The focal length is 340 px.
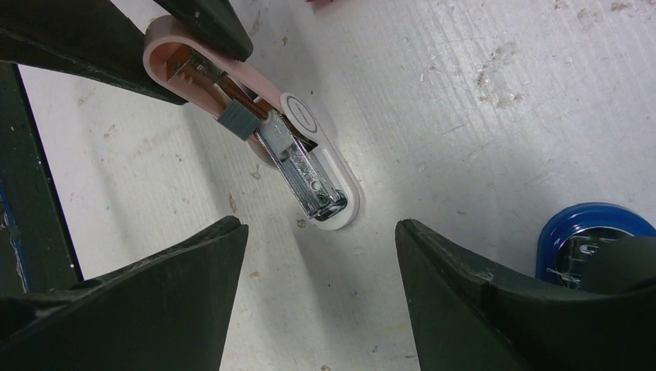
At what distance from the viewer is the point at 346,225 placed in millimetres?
163

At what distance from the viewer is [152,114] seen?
213mm

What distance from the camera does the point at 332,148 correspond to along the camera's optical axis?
0.529ft

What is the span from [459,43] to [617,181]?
0.080 metres

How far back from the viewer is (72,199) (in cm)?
25.2

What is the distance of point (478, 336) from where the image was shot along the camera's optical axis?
7.3cm

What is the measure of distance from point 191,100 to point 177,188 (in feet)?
0.307

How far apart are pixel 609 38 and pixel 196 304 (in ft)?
0.547

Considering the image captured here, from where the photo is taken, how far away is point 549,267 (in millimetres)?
126

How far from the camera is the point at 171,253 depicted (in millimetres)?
96

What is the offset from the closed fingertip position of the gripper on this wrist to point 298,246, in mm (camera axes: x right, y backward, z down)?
(-11, -27, 14)

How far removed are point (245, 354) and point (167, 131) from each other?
14.3cm

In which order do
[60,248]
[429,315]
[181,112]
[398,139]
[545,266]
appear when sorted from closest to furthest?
[429,315] → [545,266] → [398,139] → [181,112] → [60,248]

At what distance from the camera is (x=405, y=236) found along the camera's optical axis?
13.4 centimetres

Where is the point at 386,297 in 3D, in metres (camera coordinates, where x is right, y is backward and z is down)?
(0.029, -0.159, 0.053)

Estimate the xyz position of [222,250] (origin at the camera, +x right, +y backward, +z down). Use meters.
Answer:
(-0.037, -0.120, 0.023)

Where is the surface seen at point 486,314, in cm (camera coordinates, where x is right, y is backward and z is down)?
(3.4, -7.0, 2.7)

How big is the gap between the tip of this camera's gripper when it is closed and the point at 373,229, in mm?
28

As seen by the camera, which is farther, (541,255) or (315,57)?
(315,57)

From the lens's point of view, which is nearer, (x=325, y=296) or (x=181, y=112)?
(x=325, y=296)

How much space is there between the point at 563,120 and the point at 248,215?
15.3cm

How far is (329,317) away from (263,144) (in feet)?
0.307

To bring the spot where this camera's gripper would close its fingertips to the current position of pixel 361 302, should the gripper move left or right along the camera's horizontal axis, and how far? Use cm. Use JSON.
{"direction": "right", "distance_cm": 2.1}

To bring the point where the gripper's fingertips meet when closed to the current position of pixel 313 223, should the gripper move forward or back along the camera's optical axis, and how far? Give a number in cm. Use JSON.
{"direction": "forward", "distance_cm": 2.0}

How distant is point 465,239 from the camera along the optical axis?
144 mm

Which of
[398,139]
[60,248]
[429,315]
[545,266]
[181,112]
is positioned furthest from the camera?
[60,248]

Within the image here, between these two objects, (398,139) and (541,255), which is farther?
(398,139)
